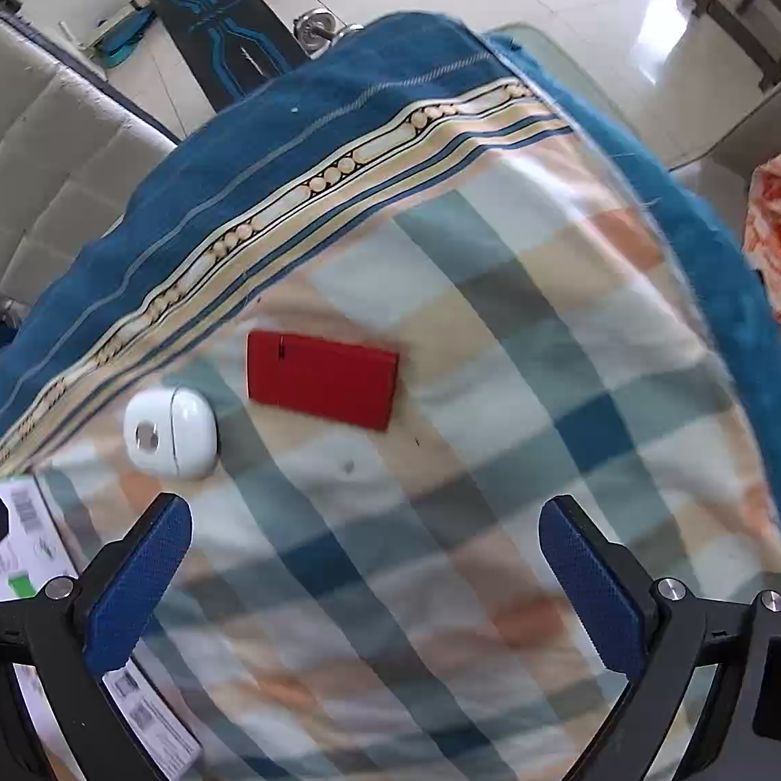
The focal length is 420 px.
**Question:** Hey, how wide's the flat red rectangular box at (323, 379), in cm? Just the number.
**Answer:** 3.4

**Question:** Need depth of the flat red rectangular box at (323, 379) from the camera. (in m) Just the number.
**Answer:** 0.180

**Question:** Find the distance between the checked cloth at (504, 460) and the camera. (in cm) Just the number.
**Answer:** 17.0

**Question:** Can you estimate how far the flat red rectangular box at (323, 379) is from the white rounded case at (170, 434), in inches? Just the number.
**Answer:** 3.1

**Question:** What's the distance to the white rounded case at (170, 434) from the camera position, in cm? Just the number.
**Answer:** 18.6

